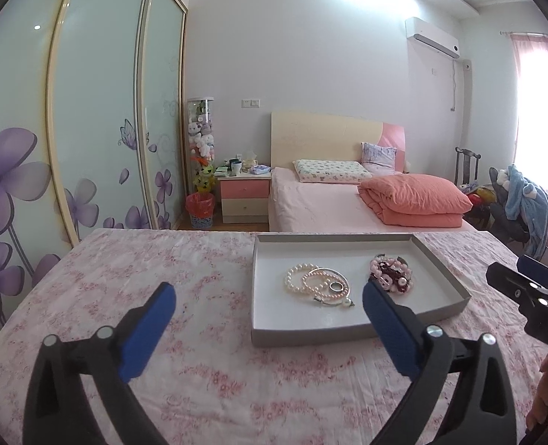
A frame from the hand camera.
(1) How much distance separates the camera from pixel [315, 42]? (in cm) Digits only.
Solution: 173.5
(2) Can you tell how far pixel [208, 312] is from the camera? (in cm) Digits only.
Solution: 27.7
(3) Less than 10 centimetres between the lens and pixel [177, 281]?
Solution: no
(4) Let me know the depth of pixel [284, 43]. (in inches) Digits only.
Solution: 68.2
